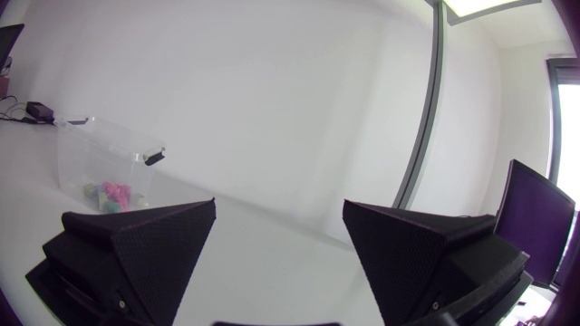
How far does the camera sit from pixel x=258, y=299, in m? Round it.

about 0.31 m

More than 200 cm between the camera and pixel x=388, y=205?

no

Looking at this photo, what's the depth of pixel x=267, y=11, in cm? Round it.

about 70 cm

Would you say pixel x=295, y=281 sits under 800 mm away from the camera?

yes

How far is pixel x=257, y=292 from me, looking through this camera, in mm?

about 328 mm

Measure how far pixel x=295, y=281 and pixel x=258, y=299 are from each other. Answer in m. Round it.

about 0.12 m

